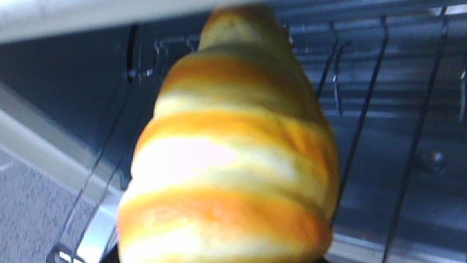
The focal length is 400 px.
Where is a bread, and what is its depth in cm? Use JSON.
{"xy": [229, 191], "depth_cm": 8.9}
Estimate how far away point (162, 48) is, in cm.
27.7
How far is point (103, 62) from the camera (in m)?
0.26
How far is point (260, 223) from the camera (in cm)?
8.6
